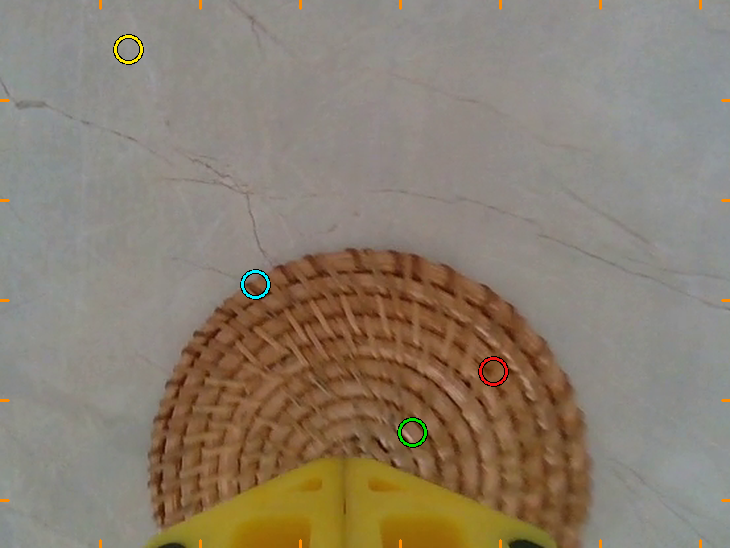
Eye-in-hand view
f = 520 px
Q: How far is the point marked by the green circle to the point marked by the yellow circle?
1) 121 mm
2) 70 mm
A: 1
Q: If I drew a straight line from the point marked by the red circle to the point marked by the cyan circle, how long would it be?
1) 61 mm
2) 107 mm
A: 1
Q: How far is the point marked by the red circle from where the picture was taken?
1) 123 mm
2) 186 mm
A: 1
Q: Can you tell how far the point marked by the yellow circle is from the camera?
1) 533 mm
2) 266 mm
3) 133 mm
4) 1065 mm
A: 3
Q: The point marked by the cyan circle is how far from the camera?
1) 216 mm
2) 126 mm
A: 2
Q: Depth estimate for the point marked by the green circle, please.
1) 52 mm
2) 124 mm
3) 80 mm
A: 2
